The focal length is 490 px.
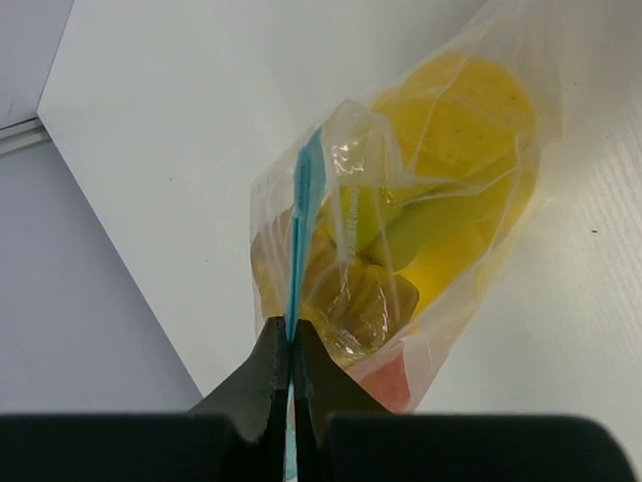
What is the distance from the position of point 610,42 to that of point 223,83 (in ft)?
0.82

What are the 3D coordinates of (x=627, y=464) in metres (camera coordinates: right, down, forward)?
(0.021, 0.016, 0.034)

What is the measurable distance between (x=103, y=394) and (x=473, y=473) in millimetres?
767

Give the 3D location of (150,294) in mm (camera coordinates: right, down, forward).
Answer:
(-243, 77, 675)

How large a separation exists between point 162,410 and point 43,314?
0.759ft

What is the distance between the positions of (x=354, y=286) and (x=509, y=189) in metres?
0.10

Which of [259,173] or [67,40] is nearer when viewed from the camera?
[259,173]

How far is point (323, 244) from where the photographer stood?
0.507ft

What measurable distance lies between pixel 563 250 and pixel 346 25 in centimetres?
16.3

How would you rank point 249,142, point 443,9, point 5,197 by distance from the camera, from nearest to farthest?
point 443,9
point 249,142
point 5,197

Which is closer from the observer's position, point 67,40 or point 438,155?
point 438,155

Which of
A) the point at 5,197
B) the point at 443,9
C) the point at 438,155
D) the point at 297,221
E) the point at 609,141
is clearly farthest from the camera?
the point at 5,197

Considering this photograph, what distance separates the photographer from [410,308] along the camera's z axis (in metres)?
0.17

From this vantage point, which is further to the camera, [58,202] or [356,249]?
[58,202]

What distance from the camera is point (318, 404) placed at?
0.08 meters

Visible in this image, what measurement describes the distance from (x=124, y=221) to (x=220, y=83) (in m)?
0.33

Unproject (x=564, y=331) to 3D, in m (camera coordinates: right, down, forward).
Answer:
(0.130, 0.049, 0.262)

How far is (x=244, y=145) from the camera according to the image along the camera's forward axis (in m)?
0.38

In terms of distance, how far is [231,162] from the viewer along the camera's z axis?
1.298 ft

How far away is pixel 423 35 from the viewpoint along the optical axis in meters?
0.24

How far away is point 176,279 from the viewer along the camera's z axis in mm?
586

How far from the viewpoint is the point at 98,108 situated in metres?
0.52

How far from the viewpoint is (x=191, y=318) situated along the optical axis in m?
0.61
